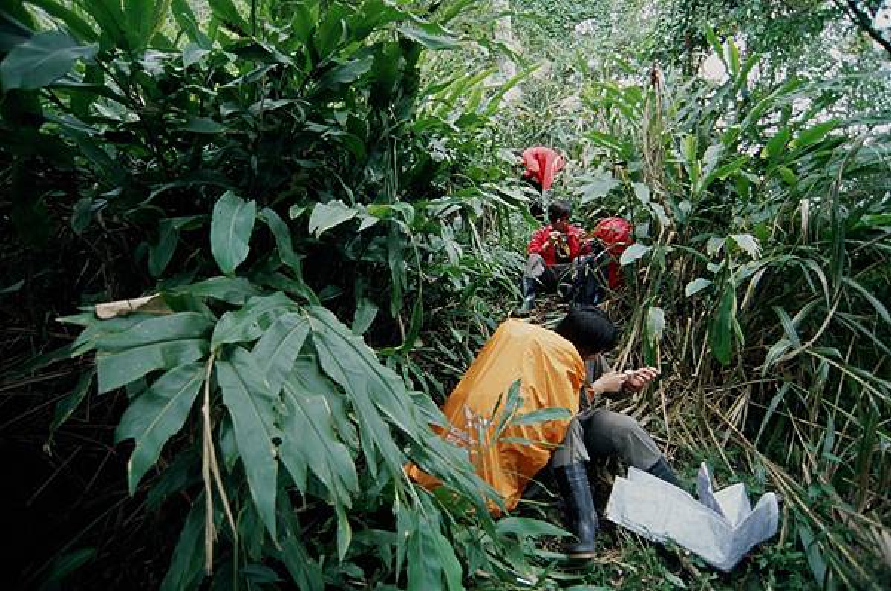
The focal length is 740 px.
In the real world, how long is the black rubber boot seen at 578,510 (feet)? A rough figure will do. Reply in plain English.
1 ft, roughly.
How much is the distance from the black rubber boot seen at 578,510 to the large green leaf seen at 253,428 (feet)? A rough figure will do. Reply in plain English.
The distance is about 5 ft.
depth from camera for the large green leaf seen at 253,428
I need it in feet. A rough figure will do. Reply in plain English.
It's roughly 5 ft from the lens.
